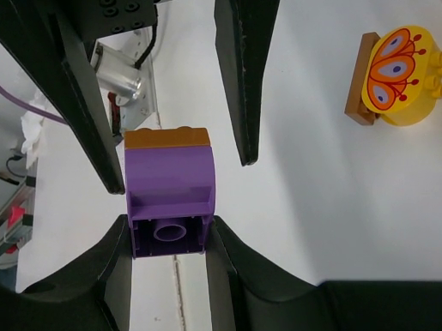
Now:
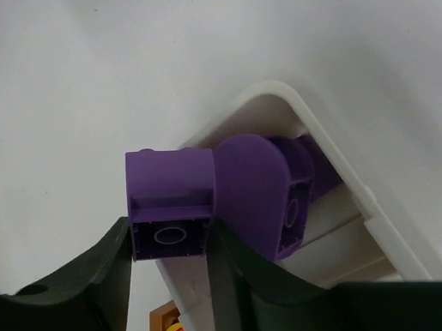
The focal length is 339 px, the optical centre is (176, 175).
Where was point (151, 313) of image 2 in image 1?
[364, 34]
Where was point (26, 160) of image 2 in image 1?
hidden
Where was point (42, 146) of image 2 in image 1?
out of view
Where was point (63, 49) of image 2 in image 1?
out of view
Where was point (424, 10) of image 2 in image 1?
out of view
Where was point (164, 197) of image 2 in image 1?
moved
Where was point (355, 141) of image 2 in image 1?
out of view
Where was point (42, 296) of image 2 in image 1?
on the gripper
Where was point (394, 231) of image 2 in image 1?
out of view
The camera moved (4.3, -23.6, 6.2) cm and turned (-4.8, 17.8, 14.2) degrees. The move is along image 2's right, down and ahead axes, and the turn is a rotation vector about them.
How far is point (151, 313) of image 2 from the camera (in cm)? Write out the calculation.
Same point in image 1: (364, 34)
Lens distortion: small
With the camera's turn undone = (364, 34) rotated by (4.8, -17.8, -14.2) degrees = (209, -12)
Shift in y = -12 − 313 = -325 px
Pixels from centre = -12 − 175 = -187 px
Depth = (focal length × move down − pixels from centre × move ahead) ÷ shift = (339 × (-23.6) − (-187) × 6.2) ÷ (-325) = (-8000.4 − (-1159.4)) ÷ (-325) = -6841 ÷ (-325) = 21.0 cm
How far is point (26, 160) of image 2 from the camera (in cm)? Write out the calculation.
Same point in image 1: hidden, so can't triangulate
Depth ≈ 33.2 cm
